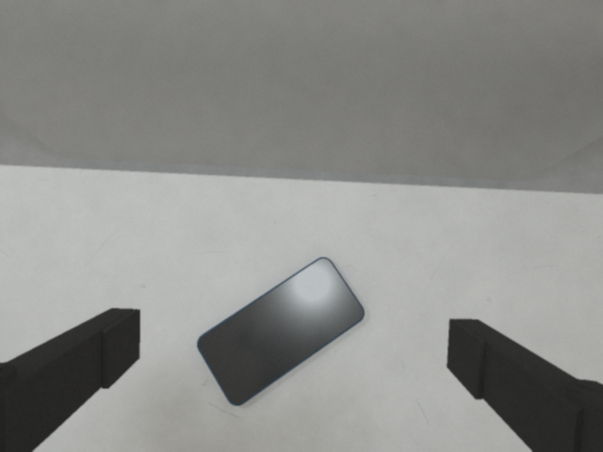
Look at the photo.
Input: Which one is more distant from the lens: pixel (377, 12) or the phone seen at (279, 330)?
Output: Pixel (377, 12) is the more distant one.
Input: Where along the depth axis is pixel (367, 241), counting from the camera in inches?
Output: Its depth is about 16.7 inches.
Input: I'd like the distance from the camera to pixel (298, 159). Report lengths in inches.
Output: 49.8 inches or so.
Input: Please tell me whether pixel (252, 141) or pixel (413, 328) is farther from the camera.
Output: Pixel (252, 141) is farther.
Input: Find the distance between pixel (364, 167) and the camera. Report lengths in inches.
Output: About 51.4 inches.
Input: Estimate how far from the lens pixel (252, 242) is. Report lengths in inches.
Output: The depth is 16.4 inches.
